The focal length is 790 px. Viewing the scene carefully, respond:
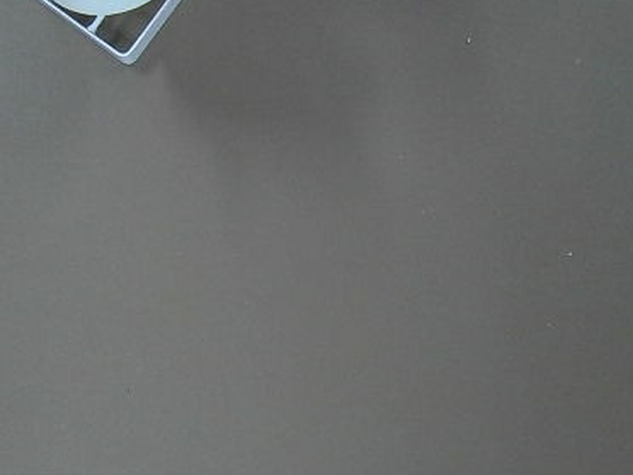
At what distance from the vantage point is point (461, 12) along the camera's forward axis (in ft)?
1.50

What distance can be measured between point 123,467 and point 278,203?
171 mm

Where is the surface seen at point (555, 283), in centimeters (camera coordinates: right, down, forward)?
(13.0, 2.5, 44.2)

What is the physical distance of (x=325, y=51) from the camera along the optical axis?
1.490 feet

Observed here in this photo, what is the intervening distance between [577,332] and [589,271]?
0.112ft

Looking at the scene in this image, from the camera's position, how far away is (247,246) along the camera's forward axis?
44.4 cm

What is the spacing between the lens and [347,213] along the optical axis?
44.5 cm

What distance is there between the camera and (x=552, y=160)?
0.45 meters

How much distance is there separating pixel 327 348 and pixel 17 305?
178 mm

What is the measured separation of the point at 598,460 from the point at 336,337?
154mm

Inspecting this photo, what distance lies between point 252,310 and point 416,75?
0.526 feet

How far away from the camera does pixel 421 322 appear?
44.0 cm

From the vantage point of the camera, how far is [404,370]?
0.44 meters

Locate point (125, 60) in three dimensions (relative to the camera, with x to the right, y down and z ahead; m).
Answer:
(-0.109, -0.101, 0.448)

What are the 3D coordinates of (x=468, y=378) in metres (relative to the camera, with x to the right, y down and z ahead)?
(0.083, 0.077, 0.437)

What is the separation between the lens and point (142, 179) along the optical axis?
0.45m

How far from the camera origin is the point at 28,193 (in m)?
0.45

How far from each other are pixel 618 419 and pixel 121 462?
27.2cm
